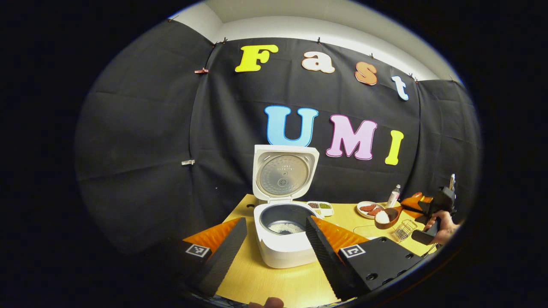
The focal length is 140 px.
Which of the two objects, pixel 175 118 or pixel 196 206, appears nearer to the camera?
pixel 175 118

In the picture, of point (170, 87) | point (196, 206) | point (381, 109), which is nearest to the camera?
point (170, 87)

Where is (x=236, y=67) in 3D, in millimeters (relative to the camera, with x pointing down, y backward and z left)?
(-703, -722, 262)

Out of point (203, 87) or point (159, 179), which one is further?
point (203, 87)

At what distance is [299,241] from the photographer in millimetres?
289

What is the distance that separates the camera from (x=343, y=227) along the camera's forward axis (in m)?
0.532

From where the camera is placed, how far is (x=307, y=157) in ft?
1.589

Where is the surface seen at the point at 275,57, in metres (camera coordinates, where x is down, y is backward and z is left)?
(-0.783, -0.700, -0.006)

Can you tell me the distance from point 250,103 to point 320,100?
1.445 ft

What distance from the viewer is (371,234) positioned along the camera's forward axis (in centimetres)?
44.0

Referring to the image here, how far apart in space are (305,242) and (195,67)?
1200 mm

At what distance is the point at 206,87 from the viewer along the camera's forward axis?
75.2 cm

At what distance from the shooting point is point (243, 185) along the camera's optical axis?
0.913 metres

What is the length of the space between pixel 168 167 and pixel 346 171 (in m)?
1.129

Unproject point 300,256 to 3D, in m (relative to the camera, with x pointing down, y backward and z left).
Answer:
(0.296, -0.267, -0.069)

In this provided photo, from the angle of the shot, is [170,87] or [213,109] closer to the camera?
[170,87]

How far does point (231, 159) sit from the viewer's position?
864 millimetres

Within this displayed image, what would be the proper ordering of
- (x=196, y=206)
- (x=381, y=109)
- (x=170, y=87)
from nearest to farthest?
(x=170, y=87)
(x=381, y=109)
(x=196, y=206)

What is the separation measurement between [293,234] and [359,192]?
2.458 ft

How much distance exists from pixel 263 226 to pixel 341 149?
0.702 m

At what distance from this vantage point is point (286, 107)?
0.783 m

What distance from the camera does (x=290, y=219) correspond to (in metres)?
0.535

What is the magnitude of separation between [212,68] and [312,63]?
0.709m
